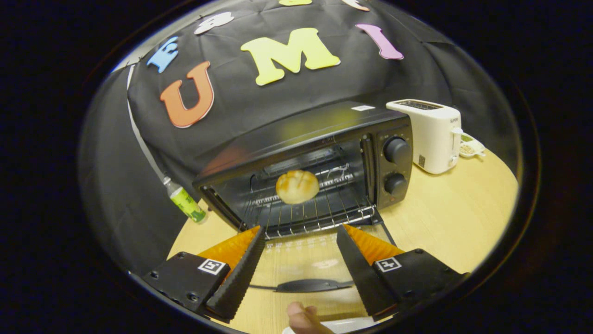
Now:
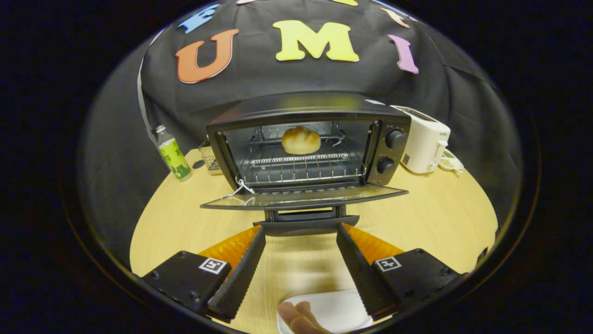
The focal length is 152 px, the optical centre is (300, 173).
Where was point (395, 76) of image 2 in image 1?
[383, 67]
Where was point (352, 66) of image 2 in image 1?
[335, 70]
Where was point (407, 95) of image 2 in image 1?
[404, 84]
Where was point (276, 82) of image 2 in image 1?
[266, 109]
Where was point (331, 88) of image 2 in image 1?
[322, 101]
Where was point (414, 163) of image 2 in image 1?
[432, 163]
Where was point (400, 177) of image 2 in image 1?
[419, 184]
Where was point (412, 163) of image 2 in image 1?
[429, 164]
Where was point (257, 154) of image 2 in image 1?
[259, 194]
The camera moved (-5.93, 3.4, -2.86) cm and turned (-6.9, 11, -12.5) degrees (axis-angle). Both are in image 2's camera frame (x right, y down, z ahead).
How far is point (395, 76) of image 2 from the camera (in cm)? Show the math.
Same point in image 1: (383, 67)
Lens distortion: too large to triangulate
Depth: about 43.9 cm
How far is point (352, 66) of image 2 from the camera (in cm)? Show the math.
Same point in image 1: (335, 70)
Lens distortion: too large to triangulate
Depth: about 42.9 cm
